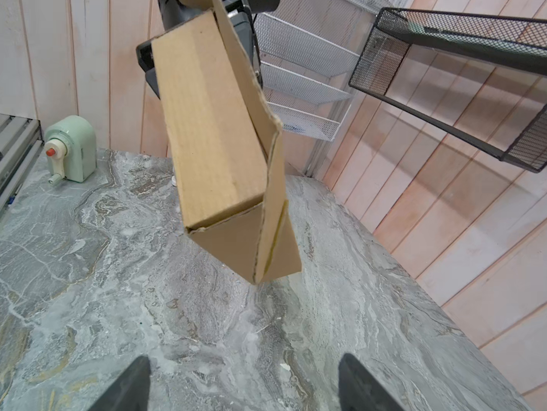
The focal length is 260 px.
[request] sideways and vertical correction to aim the gripper at the cardboard @ (224, 128)? Measure in cm.
[reply] 1.3 cm to the left and 6.9 cm up
[request] Along the gripper's pointing direction, how far is the fingertip plane from the cardboard @ (224, 128)? Measure in cm.
[reply] around 7.9 cm
